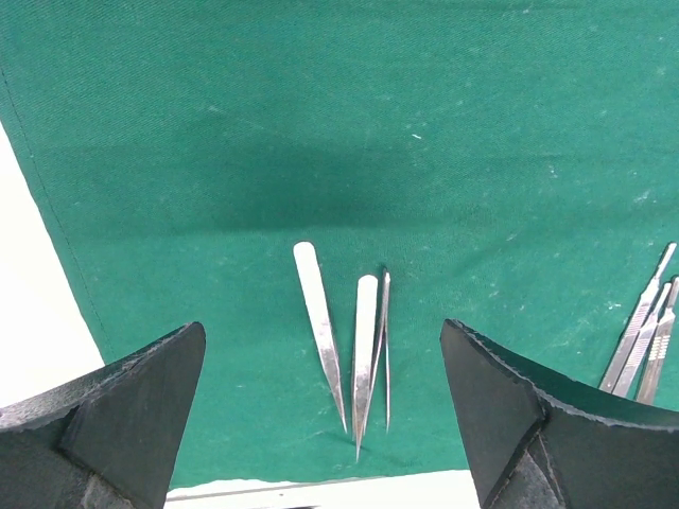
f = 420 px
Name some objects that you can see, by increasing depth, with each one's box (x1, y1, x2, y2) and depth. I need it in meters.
- green cloth: [0, 0, 679, 487]; 0.187 m
- silver metal tweezers: [294, 242, 347, 433]; 0.206 m
- silver metal tweezers: [352, 275, 378, 461]; 0.217 m
- silver metal tweezers: [363, 267, 390, 432]; 0.230 m
- silver metal tweezers: [599, 242, 677, 392]; 0.243 m
- silver metal tweezers: [612, 283, 671, 398]; 0.253 m
- silver metal tweezers: [637, 276, 679, 405]; 0.279 m

